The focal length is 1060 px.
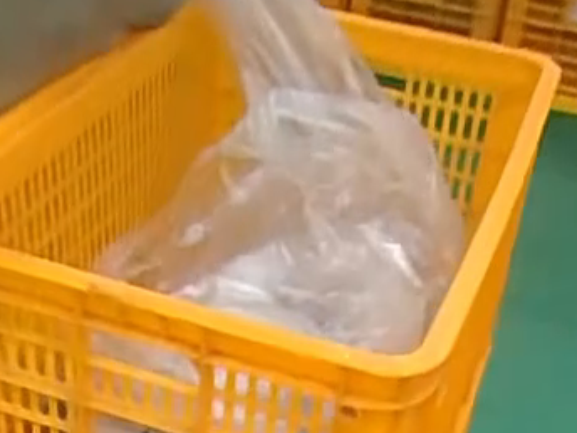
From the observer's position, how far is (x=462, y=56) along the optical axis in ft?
4.482

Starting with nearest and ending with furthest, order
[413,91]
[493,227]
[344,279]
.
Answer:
[493,227] → [344,279] → [413,91]

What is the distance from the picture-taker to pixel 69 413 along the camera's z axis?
830mm

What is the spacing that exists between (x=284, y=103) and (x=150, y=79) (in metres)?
0.151

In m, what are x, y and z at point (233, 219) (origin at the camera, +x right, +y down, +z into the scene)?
(-0.049, 0.003, 0.965)

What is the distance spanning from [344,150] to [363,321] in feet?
0.621

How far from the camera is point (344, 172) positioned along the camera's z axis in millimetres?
1044

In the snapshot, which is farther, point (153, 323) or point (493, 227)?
point (493, 227)

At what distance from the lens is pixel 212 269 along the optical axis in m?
0.956

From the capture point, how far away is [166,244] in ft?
3.021

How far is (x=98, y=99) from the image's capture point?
1.085m

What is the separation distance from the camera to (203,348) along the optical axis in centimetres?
74.9

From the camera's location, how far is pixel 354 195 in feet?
3.411

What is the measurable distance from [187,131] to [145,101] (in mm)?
113

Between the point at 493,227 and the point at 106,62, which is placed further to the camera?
the point at 106,62

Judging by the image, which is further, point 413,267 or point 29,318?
point 413,267

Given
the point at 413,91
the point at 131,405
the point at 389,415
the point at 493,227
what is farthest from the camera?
the point at 413,91

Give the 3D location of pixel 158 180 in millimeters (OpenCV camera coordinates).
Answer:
(-154, -42, 1265)

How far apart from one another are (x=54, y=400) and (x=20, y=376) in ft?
0.105

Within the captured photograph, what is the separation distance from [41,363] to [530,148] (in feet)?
1.681

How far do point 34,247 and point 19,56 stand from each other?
244 mm

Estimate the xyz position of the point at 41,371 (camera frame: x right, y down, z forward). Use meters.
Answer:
(-0.193, 0.121, 0.816)

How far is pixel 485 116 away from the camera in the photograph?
4.381ft
